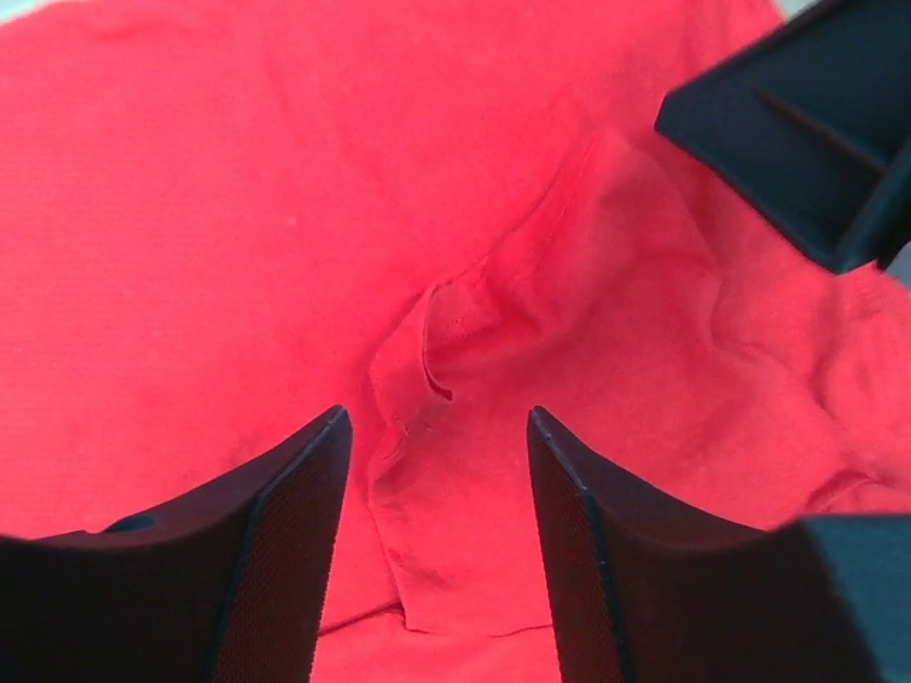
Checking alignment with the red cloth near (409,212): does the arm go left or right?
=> left
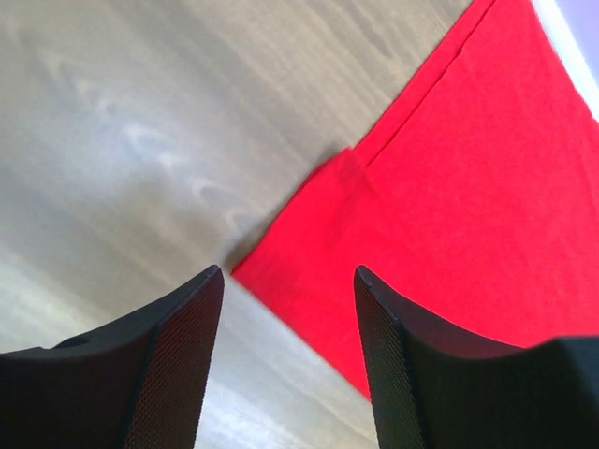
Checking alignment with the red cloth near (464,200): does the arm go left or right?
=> right
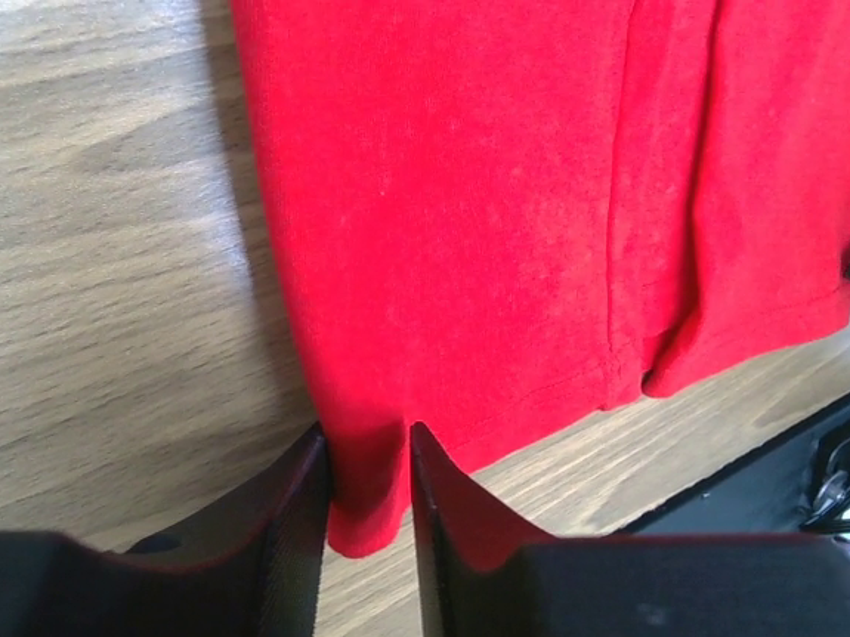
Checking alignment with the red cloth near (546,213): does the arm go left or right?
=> right
